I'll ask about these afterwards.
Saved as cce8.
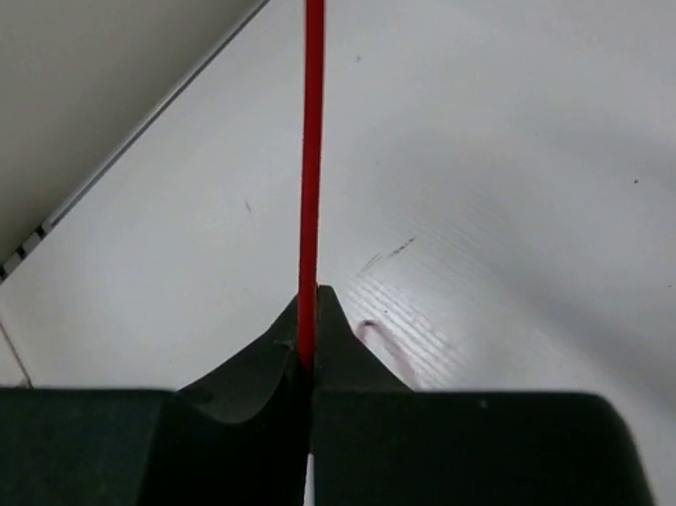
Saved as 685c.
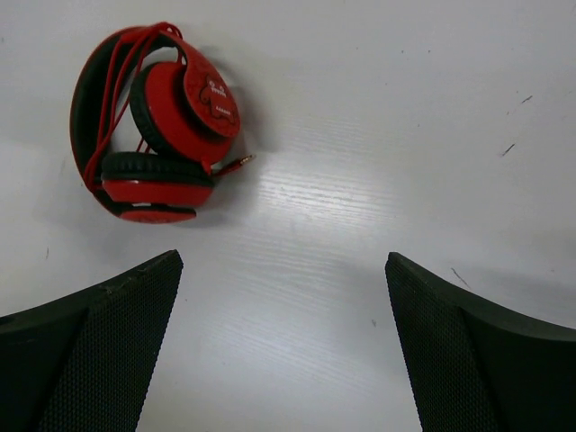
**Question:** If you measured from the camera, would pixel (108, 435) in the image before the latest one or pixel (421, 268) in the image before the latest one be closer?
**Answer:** Pixel (108, 435) in the image before the latest one

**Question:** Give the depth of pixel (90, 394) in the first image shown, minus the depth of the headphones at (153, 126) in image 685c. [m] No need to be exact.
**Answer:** -0.22 m

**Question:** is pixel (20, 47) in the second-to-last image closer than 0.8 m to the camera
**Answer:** Yes

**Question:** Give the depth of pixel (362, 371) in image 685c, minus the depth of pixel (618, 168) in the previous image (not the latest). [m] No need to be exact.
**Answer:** -0.09 m

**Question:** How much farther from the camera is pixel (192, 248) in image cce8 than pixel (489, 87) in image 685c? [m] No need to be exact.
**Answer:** 0.22 m

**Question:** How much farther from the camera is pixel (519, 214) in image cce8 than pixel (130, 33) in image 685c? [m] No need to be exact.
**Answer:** 0.10 m

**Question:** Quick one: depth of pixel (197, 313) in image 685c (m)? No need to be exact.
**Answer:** 0.33 m

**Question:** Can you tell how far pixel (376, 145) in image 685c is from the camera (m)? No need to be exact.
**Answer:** 0.28 m

